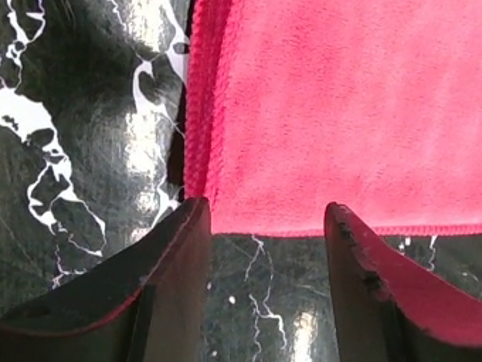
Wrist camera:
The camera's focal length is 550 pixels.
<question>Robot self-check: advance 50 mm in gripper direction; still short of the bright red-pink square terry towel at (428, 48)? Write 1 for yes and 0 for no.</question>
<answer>1</answer>
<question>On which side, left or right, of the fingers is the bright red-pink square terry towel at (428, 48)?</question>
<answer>right</answer>
